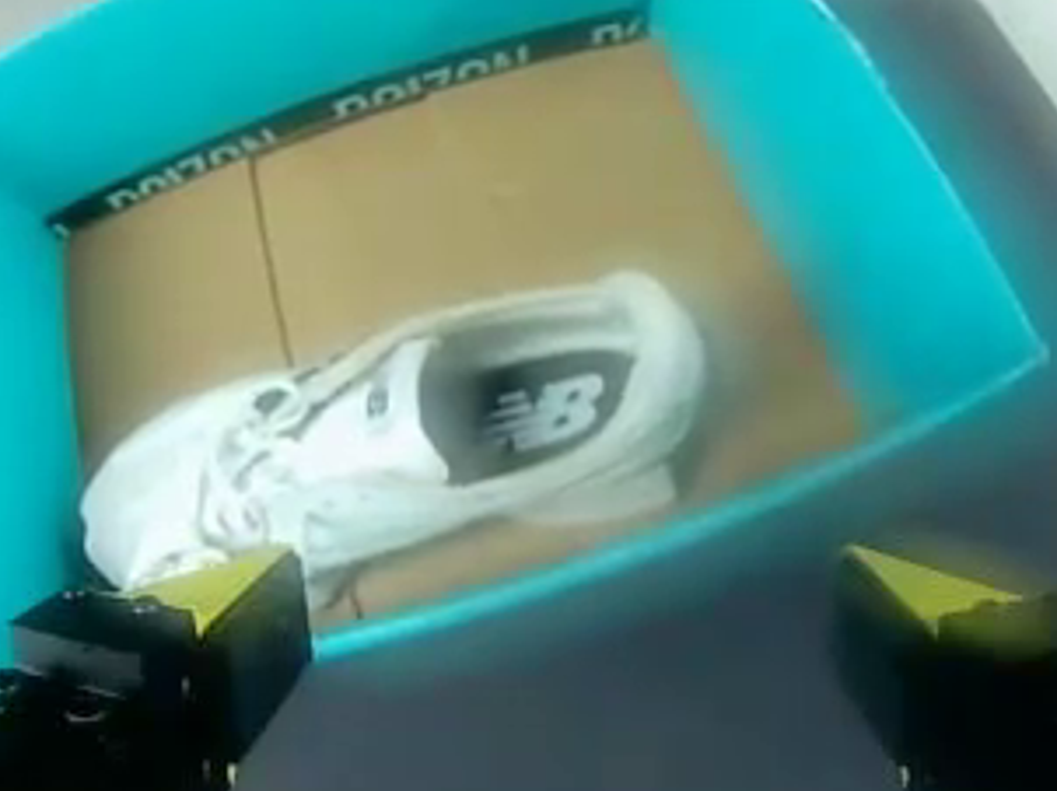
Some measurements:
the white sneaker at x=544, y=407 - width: 7.4 cm.
